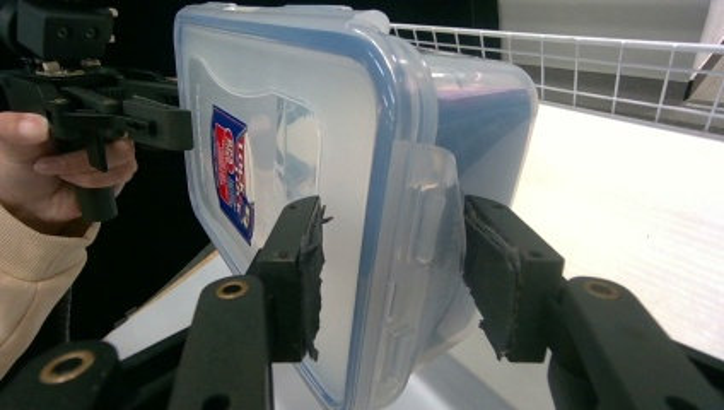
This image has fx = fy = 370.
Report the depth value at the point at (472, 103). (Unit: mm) 93 millimetres
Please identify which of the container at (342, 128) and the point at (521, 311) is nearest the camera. The point at (521, 311)
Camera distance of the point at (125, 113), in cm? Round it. 20 centimetres
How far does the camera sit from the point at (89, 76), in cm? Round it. 24 centimetres
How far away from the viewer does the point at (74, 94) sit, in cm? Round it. 22 centimetres
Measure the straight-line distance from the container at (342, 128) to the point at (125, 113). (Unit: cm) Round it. 17 centimetres
